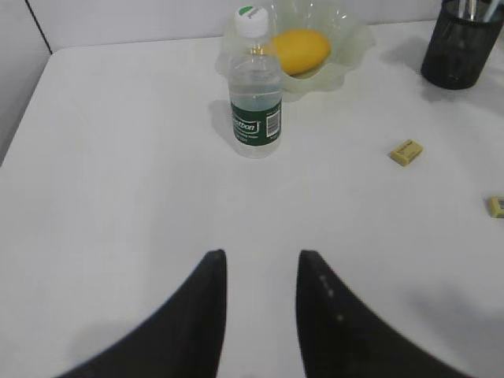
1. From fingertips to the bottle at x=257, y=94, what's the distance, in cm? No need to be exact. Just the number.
30
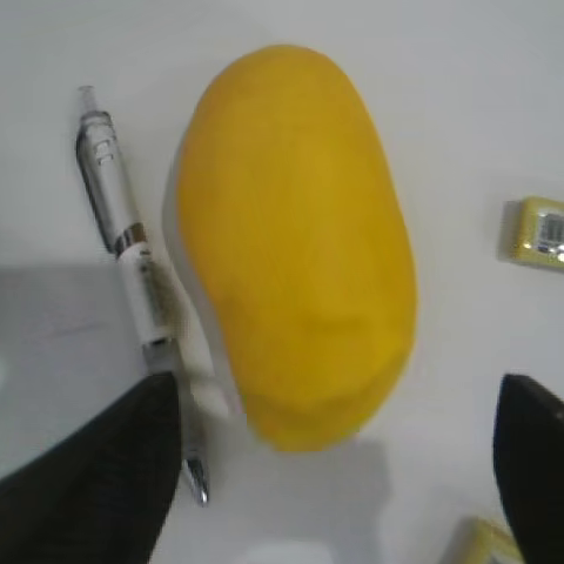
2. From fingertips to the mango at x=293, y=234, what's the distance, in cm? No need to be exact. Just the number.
5
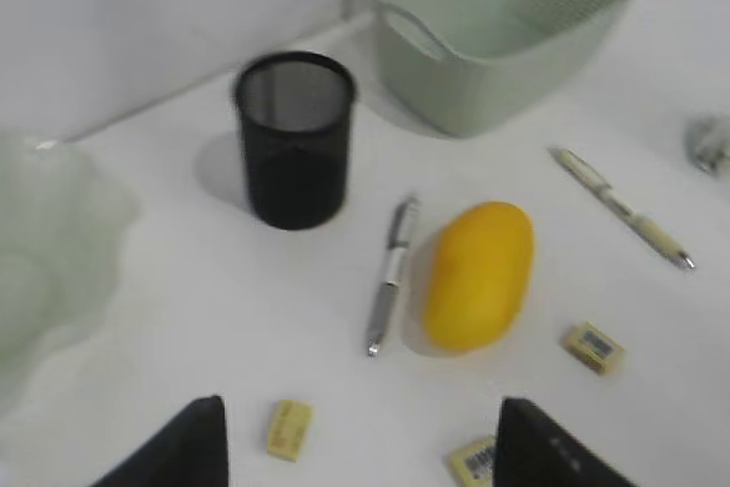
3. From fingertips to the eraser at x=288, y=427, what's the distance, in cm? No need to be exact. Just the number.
25
